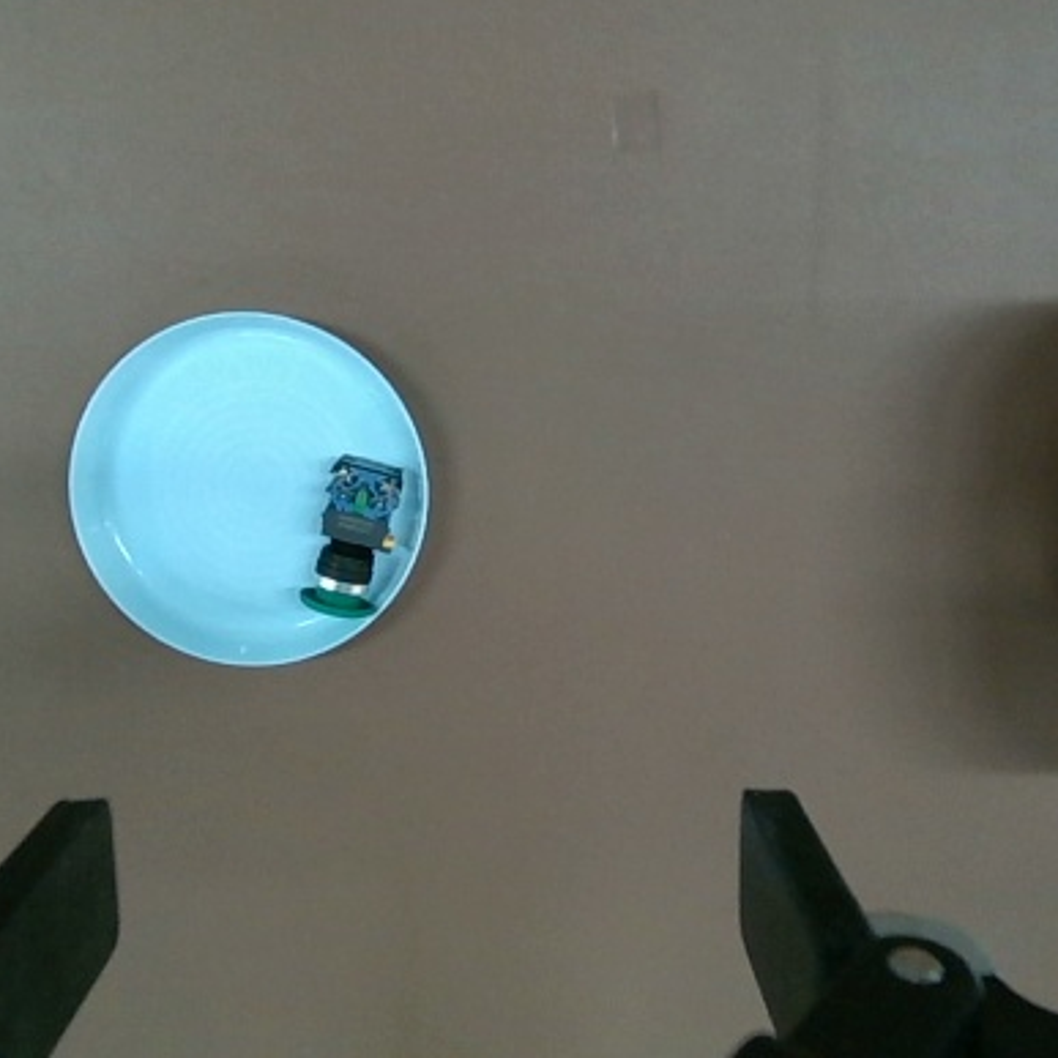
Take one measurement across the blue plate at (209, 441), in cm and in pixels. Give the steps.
Physical size ≈ 18.4 cm
Edges: (125, 612), (371, 366)
Size in pixels = √((371 − 125)² + (612 − 366)²) = 348 px
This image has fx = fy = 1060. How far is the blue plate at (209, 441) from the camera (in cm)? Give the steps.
Depth = focal length × physical size ÷ size in pixels = 1060 × 18.4 ÷ 348 = 56.0 cm
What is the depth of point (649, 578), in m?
0.56
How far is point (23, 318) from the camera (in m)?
0.55
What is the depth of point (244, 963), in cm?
59.3
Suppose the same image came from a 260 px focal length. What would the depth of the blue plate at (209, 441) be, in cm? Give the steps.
Depth = focal length × physical size ÷ size in pixels = 260 × 18.4 ÷ 348 = 13.7 cm
